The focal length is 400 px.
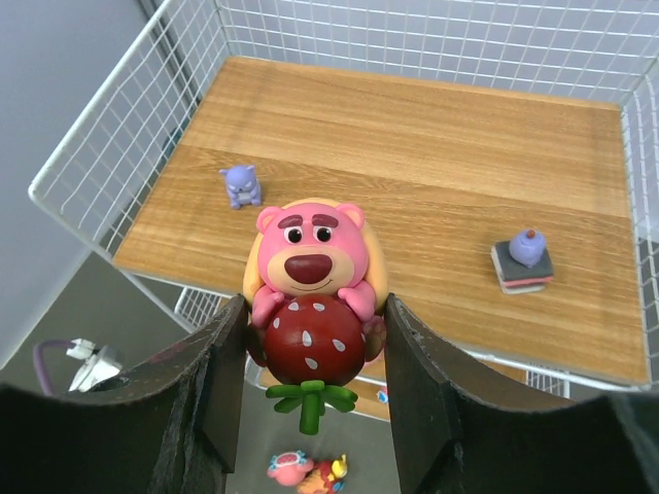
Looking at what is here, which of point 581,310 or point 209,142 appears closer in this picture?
point 581,310

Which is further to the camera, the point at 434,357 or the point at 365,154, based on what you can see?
the point at 365,154

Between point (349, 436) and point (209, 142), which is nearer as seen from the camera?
point (209, 142)

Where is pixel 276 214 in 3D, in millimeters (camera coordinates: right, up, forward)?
(-18, 12, 135)

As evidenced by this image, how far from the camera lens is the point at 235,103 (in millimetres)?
296

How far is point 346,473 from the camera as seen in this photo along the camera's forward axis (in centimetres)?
54.3

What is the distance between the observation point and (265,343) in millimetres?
121

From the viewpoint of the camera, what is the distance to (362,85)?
29.6 centimetres

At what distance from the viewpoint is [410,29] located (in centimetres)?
57.3

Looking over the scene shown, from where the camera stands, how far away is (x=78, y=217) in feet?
2.471

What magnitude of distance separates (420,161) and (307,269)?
16.5 cm

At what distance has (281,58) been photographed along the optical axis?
719 mm

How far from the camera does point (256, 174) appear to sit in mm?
262

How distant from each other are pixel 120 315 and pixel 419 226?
60.7 cm

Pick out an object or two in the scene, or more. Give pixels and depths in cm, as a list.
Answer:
- shelf (432, 154): 26.2 cm

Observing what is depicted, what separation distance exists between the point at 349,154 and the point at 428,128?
0.058m

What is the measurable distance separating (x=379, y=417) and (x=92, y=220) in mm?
636

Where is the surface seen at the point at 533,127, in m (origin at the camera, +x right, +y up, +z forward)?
(0.137, 0.083, 0.268)
